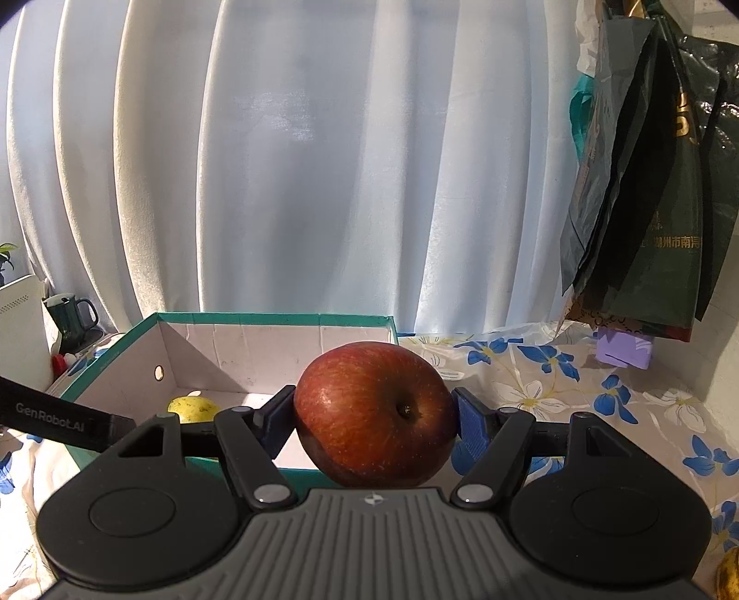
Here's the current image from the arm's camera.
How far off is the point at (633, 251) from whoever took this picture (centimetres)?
27.5 centimetres
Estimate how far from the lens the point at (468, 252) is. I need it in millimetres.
492 millimetres
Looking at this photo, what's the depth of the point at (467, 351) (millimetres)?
492 millimetres
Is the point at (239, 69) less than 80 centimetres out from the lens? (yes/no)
yes
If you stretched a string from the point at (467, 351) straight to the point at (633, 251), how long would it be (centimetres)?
27.9 centimetres
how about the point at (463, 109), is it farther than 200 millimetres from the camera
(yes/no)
yes
